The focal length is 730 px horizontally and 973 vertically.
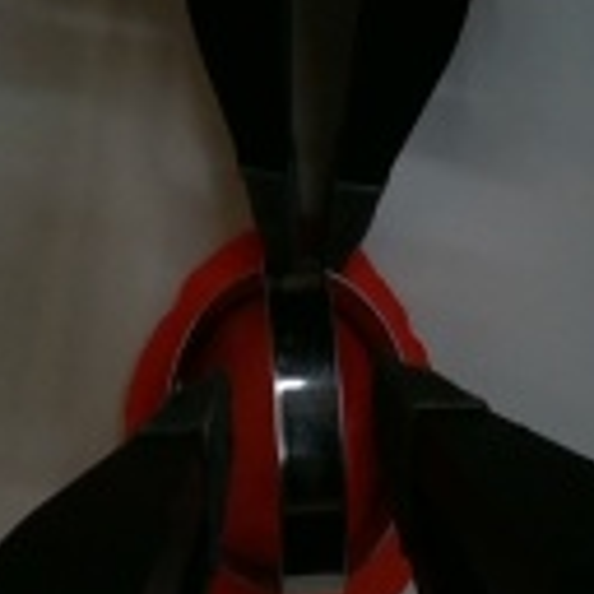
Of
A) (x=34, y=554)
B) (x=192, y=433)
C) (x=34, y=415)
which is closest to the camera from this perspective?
(x=34, y=554)

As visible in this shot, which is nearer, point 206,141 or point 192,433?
point 192,433

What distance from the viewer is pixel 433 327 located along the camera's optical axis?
0.208 metres

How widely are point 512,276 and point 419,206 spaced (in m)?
0.031

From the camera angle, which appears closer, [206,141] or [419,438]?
[419,438]

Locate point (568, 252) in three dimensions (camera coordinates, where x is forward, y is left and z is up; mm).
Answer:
(215, -79, 10)

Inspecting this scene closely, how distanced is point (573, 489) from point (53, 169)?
0.157 metres

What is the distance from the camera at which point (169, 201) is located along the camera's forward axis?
20.3cm

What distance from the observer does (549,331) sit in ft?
0.697

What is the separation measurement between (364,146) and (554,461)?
9.3 cm

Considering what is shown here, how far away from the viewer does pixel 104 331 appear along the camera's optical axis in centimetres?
19.8

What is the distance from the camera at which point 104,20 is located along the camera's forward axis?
206 millimetres

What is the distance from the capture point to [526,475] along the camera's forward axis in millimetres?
94

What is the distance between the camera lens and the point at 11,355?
19.4cm

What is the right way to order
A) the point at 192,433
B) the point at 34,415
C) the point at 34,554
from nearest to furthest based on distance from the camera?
the point at 34,554
the point at 192,433
the point at 34,415

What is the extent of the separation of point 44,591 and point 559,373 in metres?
0.170

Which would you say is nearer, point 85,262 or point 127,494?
point 127,494

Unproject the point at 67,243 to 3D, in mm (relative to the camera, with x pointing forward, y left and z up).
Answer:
(199, 64, 11)

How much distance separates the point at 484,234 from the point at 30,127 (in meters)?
0.132

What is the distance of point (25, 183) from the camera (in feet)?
0.654

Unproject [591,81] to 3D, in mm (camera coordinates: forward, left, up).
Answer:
(222, -88, 48)

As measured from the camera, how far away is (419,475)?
117 mm
